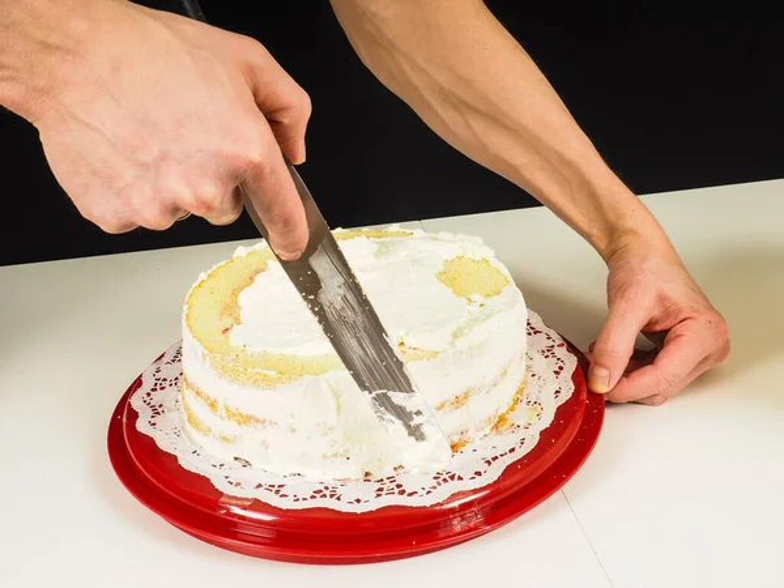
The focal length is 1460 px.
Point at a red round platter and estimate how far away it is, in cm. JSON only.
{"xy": [352, 529], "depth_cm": 93.5}
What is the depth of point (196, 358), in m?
1.01
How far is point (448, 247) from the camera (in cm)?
113.6
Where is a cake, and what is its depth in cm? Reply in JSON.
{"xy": [306, 380], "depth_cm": 96.8}
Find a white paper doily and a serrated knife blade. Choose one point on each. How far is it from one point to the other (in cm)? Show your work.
White paper doily: at (366, 491), depth ≈ 96.5 cm
Serrated knife blade: at (354, 327), depth ≈ 97.9 cm
Gap in the image plane ≈ 10.9 cm
Depth gap = 97.9 − 96.5 = 1.4 cm
Total distance = √(gap in the image plane² + depth gap²) = √(10.9² + 1.4²) = 11.0 cm
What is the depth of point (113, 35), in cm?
83.0
